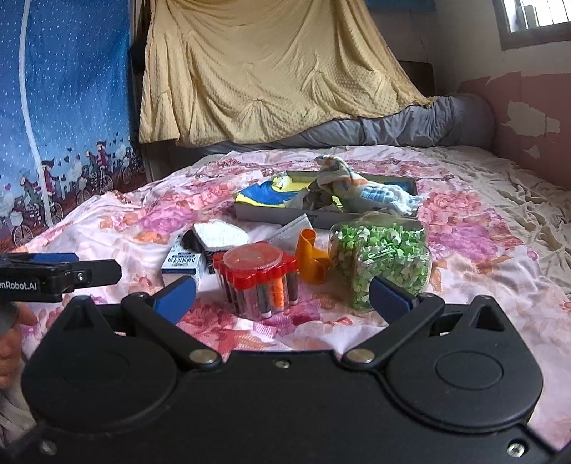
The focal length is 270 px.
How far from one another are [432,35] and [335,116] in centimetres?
121.9

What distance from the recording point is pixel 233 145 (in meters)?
1.322

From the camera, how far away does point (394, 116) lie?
3.846ft

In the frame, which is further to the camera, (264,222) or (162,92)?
(162,92)

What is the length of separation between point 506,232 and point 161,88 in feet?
5.146

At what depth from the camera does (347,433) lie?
39mm

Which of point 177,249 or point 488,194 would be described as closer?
point 177,249

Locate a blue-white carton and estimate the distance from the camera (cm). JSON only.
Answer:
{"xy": [182, 266], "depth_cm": 31.2}

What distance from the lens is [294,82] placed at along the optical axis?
54.35 inches

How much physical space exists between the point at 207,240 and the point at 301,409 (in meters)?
0.326

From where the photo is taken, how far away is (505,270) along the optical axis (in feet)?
0.894

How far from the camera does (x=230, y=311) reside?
0.274 m

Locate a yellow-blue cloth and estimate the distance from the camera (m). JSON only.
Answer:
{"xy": [266, 195], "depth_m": 0.606}

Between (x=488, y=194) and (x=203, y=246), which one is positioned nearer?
(x=203, y=246)

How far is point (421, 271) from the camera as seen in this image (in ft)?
0.844

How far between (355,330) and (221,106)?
4.605 ft

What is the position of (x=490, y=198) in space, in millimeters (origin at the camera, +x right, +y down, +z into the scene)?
(535, -99, 554)

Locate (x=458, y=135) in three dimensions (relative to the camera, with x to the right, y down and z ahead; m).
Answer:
(0.882, -0.525, 1.115)

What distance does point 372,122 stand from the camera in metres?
1.179

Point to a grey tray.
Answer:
(323, 215)
